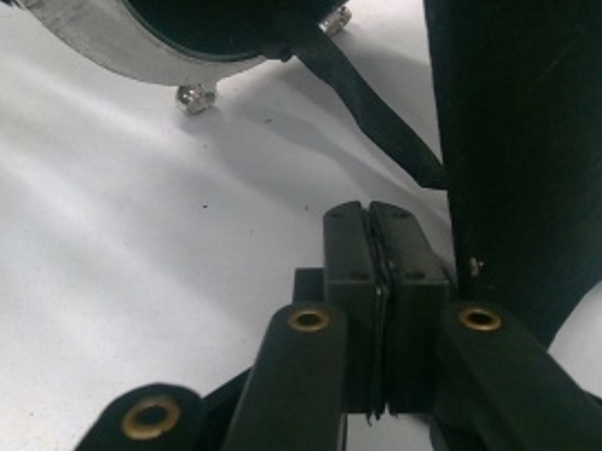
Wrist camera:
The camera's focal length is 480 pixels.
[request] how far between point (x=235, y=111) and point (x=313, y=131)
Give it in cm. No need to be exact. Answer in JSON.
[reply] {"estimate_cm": 3}
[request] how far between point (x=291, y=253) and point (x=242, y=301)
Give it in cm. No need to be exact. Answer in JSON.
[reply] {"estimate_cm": 2}
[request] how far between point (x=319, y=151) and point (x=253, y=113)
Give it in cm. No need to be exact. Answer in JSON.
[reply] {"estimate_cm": 3}
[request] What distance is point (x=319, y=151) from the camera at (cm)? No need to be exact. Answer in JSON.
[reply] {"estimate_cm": 14}
